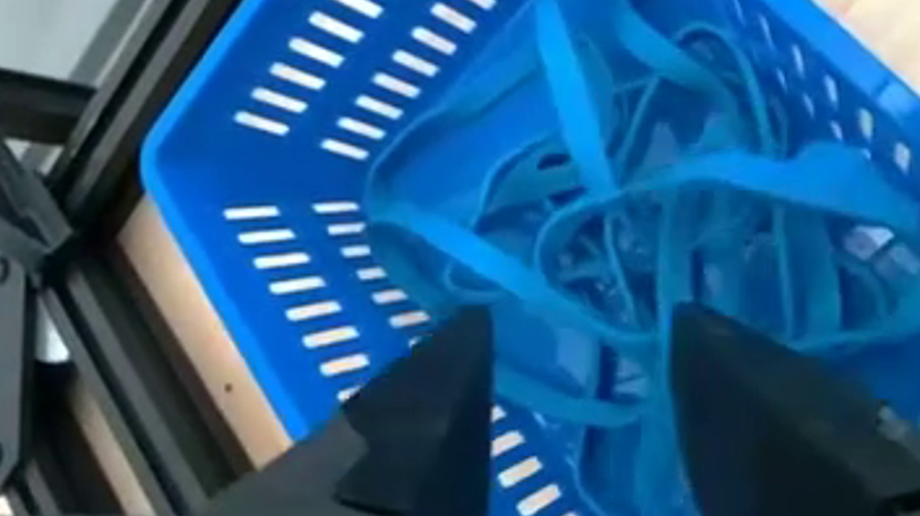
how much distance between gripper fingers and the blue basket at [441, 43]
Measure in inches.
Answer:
4.2
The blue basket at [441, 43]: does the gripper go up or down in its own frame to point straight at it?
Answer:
up
